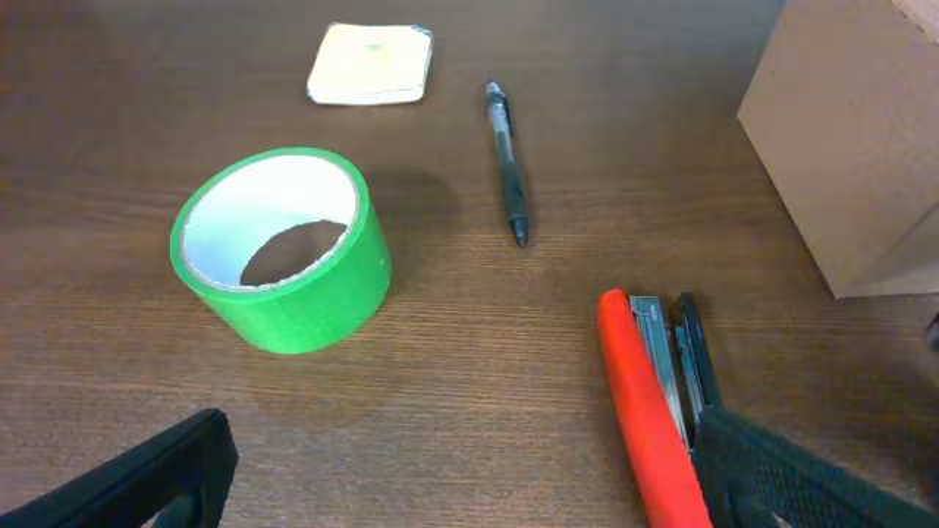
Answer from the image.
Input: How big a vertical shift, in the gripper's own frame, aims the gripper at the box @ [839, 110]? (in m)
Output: 0.042 metres up
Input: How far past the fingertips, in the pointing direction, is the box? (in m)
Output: 0.149 metres
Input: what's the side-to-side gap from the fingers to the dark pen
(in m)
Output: 0.023 metres to the right
